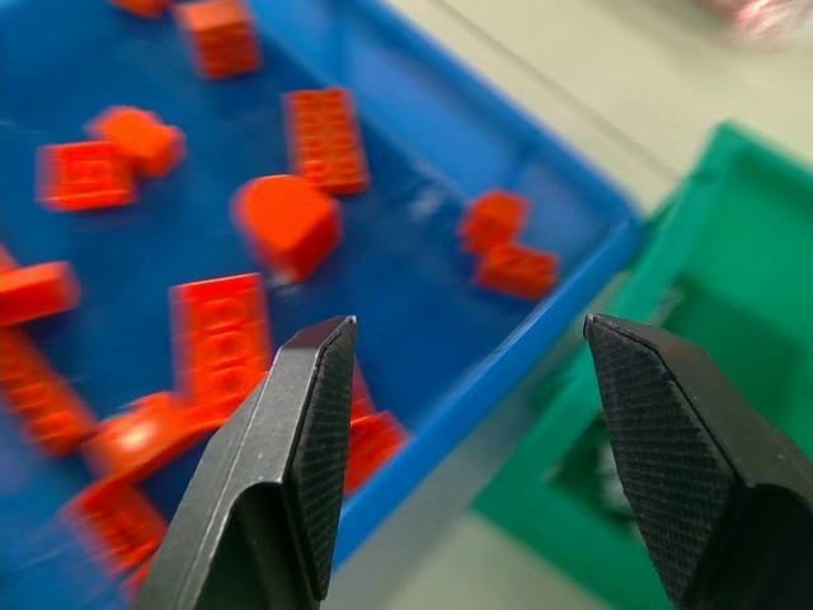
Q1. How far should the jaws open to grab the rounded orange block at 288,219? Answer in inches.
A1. 2 in.

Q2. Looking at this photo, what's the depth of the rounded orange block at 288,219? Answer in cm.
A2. 21 cm.

